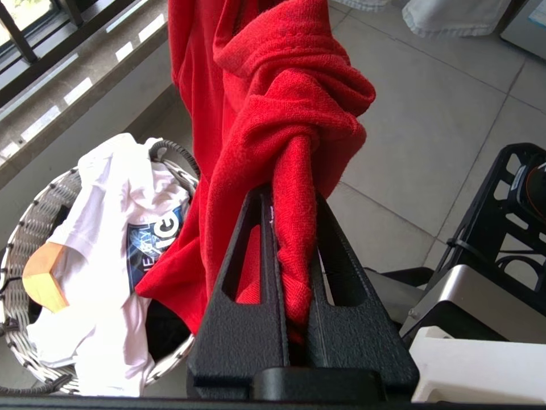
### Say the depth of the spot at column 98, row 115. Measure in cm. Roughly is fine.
It's about 84 cm away.

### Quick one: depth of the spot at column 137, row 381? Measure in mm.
I'd estimate 506 mm.

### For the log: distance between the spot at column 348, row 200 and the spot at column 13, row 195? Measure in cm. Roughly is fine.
They're about 81 cm apart.

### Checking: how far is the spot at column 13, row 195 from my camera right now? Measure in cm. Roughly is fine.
I'd say 74 cm.

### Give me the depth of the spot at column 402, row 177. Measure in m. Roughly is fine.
Depth: 1.08 m.

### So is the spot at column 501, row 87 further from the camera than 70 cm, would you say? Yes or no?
Yes.

